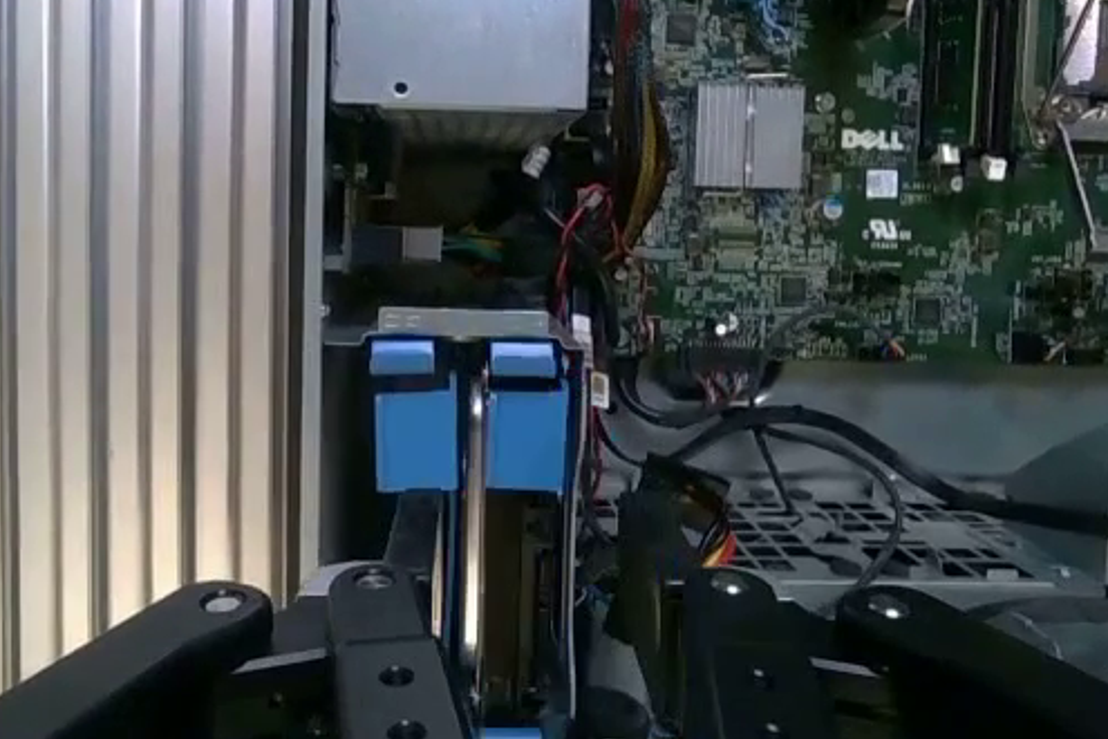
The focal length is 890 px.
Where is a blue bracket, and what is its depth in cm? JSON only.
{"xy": [415, 395], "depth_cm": 22.9}
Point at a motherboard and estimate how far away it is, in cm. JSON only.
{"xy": [977, 193], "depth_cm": 36.9}
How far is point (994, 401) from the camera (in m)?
0.387
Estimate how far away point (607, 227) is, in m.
0.306
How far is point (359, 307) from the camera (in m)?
0.243
